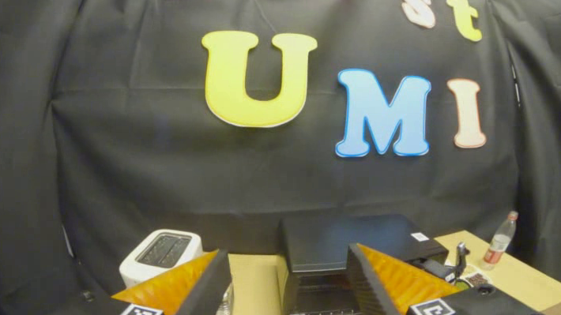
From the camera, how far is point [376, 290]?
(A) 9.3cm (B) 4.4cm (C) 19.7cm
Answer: A
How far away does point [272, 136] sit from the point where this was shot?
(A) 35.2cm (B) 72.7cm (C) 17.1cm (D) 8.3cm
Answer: B
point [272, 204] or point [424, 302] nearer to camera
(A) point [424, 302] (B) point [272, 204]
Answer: A
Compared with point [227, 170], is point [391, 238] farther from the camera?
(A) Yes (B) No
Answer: B
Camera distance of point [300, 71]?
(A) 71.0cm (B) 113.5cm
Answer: A
